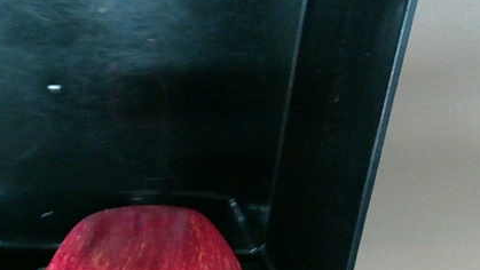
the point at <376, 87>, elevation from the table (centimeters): 8.6
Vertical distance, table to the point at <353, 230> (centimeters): 9.3
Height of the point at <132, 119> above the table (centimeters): 0.0
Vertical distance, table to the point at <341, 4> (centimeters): 4.2
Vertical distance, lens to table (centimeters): 27.6
